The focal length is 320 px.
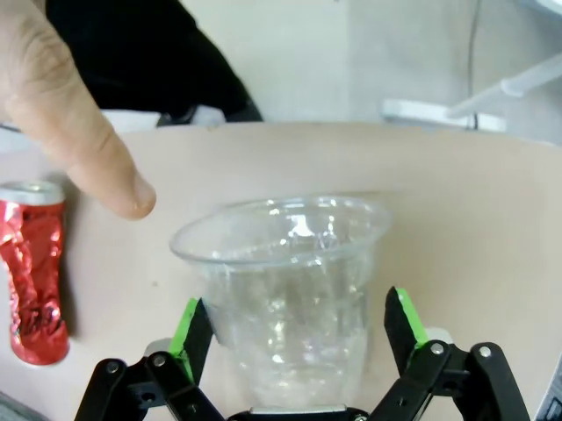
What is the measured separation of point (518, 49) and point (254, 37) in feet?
3.431

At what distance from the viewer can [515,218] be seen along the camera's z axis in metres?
0.164

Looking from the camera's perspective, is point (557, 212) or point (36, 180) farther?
point (36, 180)

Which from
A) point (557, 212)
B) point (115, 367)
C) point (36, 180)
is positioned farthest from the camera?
point (36, 180)

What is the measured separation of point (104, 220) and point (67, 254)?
1.83 inches

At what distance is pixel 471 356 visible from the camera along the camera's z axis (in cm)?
8.4

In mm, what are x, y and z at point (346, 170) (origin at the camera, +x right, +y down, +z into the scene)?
(37, -26, 173)

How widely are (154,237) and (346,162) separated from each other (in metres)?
0.122

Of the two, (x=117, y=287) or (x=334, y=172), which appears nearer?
(x=334, y=172)

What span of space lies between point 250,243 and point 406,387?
0.379 ft

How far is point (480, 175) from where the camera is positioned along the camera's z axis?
0.539 ft

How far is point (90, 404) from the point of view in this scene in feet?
0.232

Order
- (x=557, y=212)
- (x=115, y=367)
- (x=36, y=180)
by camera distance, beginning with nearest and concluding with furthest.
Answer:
1. (x=115, y=367)
2. (x=557, y=212)
3. (x=36, y=180)

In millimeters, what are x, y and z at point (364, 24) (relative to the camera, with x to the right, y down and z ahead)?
(303, -676, 964)

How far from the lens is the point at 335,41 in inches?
38.76

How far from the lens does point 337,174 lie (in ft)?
0.571

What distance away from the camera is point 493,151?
162 millimetres

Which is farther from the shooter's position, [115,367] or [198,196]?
[198,196]

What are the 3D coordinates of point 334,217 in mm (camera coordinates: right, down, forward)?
(30, 0, 172)

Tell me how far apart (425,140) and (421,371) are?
0.427 ft

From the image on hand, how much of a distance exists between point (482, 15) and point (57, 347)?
4.875 feet

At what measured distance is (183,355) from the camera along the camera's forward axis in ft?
0.329

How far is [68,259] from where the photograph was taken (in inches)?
7.86
